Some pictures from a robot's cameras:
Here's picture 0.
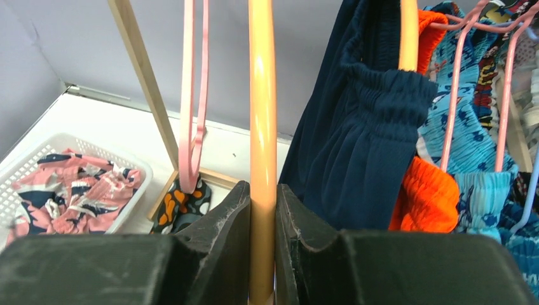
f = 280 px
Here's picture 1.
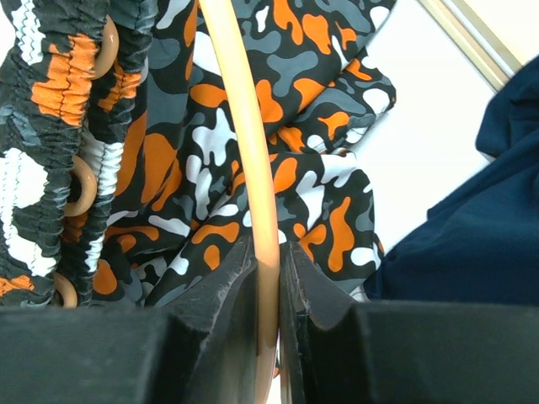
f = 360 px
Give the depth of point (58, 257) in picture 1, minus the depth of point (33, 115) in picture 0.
-63cm

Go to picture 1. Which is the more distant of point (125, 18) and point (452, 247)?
point (452, 247)

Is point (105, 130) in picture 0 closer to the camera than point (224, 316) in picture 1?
no

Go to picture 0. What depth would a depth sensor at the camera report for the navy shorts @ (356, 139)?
approximately 21cm

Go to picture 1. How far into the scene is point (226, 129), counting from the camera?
approximately 29cm

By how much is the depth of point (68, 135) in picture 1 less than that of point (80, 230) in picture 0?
40cm

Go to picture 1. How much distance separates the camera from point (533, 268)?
approximately 18cm

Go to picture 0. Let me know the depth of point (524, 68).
approximately 31cm

